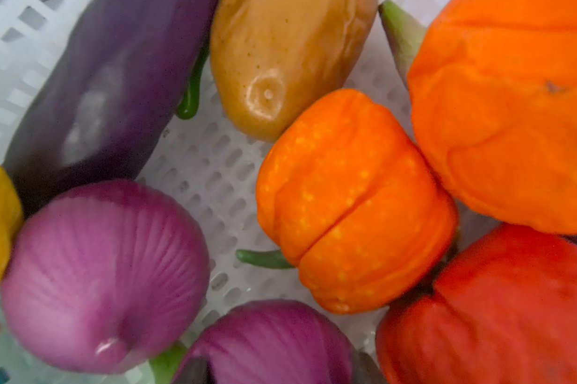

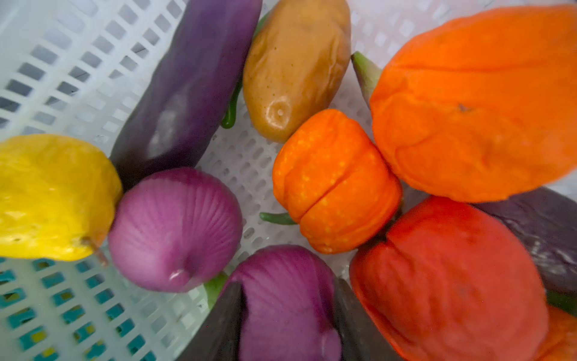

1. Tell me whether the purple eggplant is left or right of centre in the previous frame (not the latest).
left
